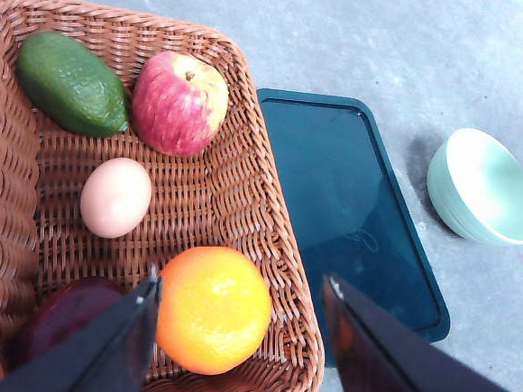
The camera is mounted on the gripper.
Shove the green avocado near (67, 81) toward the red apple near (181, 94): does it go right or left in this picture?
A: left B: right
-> B
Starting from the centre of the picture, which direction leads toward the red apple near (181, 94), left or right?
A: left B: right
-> A
